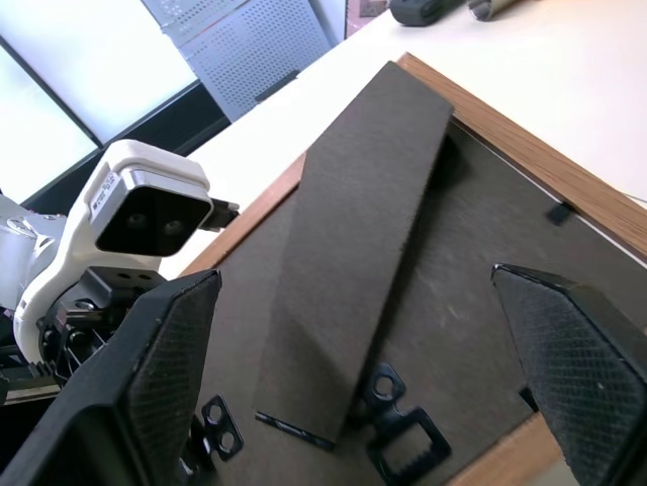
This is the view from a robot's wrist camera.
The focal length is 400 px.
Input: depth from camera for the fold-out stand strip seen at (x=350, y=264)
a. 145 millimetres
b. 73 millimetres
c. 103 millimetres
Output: a
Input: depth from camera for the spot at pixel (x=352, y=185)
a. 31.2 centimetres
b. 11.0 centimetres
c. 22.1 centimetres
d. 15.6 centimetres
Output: d
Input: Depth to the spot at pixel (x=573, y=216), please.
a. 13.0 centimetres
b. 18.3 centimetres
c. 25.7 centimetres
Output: a
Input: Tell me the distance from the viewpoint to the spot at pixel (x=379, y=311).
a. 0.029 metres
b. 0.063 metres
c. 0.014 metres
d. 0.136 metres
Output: d
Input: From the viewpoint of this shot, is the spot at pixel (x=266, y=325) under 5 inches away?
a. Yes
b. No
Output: b
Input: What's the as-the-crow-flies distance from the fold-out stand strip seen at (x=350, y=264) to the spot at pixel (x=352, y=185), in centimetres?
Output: 3.2 centimetres
